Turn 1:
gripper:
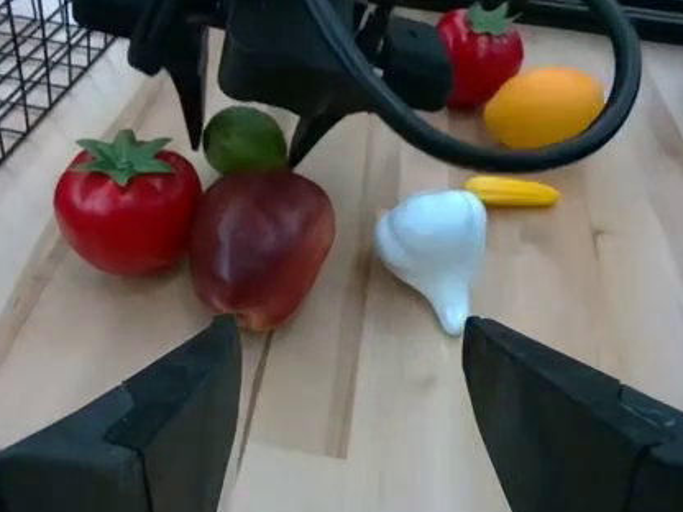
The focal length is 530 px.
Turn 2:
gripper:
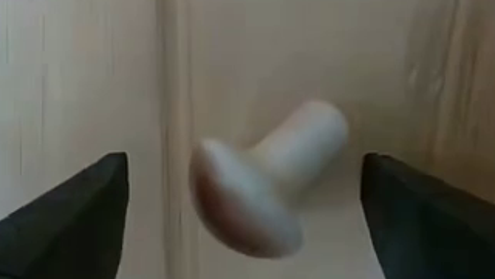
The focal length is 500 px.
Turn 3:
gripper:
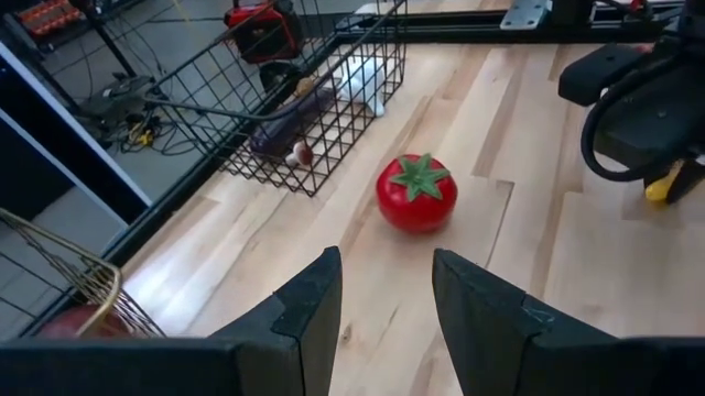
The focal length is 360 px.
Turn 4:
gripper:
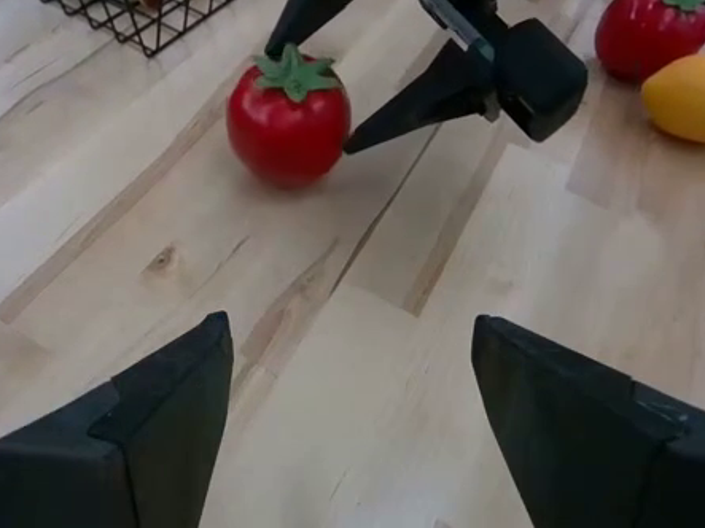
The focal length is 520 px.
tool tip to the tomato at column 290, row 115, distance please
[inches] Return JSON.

{"estimate_in": 6.7}

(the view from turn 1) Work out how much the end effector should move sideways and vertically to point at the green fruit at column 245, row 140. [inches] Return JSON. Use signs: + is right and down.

{"right_in": -1.8, "down_in": -0.3}

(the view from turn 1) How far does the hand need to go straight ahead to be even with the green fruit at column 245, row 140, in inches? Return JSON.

{"estimate_in": 8.3}

